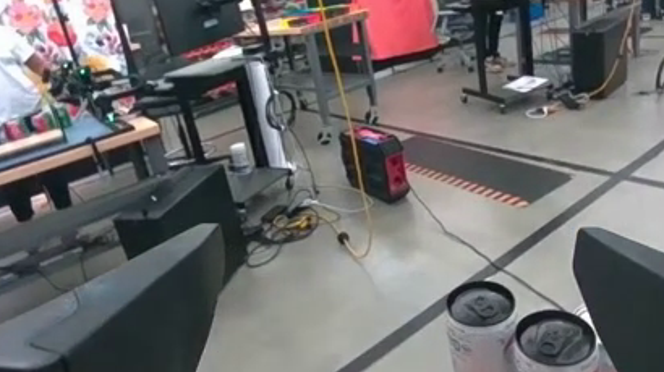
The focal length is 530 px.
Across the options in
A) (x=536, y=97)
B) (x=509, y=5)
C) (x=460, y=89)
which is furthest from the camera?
(x=460, y=89)

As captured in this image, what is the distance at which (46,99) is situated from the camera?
106.94 inches

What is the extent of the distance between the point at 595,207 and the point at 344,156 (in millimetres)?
1564

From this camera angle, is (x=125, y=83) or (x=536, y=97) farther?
(x=536, y=97)

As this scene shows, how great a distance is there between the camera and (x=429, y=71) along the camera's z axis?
5910 mm

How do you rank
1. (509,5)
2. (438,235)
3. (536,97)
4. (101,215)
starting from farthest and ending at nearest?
(536,97), (509,5), (438,235), (101,215)

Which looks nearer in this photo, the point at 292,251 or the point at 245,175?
the point at 292,251

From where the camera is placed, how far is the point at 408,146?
13.071ft

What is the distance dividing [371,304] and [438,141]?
195.4 centimetres

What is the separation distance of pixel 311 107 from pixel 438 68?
1680 mm

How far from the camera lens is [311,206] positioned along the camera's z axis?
338.0 cm

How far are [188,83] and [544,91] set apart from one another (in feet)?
9.685

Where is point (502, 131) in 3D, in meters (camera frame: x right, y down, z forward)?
(1.292, -0.410, 3.893)

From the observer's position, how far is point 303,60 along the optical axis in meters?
5.057

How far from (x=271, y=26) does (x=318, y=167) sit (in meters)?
1.243

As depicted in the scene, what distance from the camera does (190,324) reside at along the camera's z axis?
3.63 inches

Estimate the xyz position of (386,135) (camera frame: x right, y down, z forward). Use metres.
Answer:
(0.336, -0.315, 3.200)

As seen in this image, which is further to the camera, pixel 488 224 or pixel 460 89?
pixel 460 89

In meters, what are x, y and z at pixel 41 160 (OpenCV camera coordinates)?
(-1.313, -0.116, 2.412)

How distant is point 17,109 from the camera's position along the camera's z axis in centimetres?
268.6

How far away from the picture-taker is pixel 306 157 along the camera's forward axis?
4.133 meters

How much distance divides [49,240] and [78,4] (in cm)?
188.2

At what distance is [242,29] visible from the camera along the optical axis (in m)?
3.345
